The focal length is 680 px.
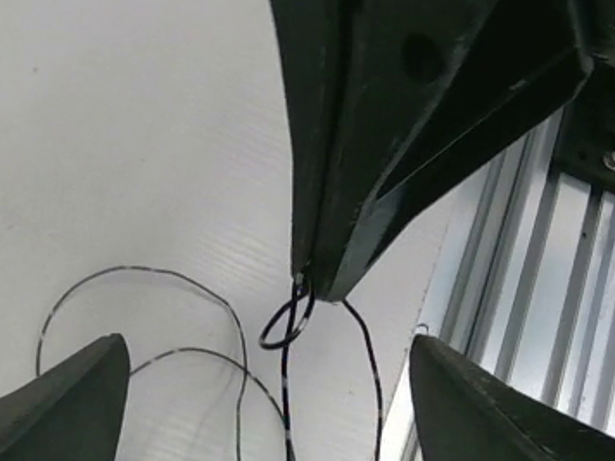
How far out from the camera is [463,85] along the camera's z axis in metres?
0.137

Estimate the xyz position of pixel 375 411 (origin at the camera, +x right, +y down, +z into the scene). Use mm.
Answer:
(36, 97, 360)

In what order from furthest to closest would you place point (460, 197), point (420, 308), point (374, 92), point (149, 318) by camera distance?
1. point (460, 197)
2. point (420, 308)
3. point (149, 318)
4. point (374, 92)

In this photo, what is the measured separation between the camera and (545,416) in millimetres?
98

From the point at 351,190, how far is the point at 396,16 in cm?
4.3

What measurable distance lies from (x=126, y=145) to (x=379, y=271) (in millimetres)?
162

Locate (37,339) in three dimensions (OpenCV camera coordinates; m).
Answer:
(-0.138, 0.056, 0.336)

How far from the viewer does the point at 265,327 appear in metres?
0.364

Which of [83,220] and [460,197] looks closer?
[83,220]

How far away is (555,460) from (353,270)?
0.090m

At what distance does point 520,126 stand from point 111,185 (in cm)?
26.9

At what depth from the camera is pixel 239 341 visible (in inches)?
14.12

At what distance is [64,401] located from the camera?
0.339 ft

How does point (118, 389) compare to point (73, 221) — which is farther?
point (73, 221)

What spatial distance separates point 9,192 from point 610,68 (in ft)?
1.246

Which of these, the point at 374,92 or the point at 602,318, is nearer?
the point at 374,92

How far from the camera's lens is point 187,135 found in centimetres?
39.8

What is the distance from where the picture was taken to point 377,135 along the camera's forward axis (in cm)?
13.0

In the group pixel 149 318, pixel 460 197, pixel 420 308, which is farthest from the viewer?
pixel 460 197

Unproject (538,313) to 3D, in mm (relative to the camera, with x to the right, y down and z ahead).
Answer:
(135, 49, 403)

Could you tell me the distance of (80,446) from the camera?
0.110 metres

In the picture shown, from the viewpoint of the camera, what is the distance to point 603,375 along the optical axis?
1.299 ft

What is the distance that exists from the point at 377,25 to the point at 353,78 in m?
0.014
